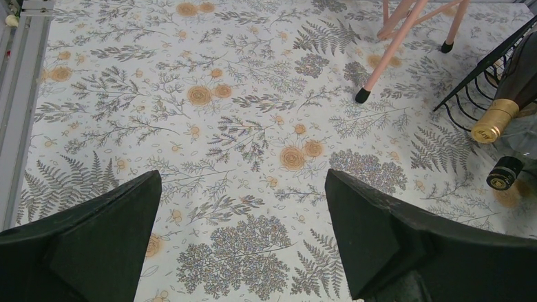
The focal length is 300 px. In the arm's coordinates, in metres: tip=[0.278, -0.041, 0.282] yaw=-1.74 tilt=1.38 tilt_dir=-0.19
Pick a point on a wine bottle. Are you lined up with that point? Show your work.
Wine bottle: at (516, 95)
Going straight down, the gripper lands at: (214, 253)
Gap right in the picture ~ 0.374 m
Gap up in the picture ~ 0.182 m
Picture right, in the arm's axes = (cos(yaw), sin(yaw)) = (cos(-1.74), sin(-1.74)) = (-0.168, -0.986)
Picture up, in the arm's axes = (-sin(yaw), cos(yaw)) = (0.986, -0.168)
Move = gap right * picture right + gap up * picture up = 0.374 * (-0.168, -0.986) + 0.182 * (0.986, -0.168) = (0.117, -0.399) m
Goal = tip + move = (0.278, -0.041) + (0.117, -0.399) = (0.395, -0.440) m
Length of the move = sqrt(0.117**2 + (-0.399)**2) = 0.416 m
Lined up (within 0.02 m)? 0.416 >= 0.02, so no
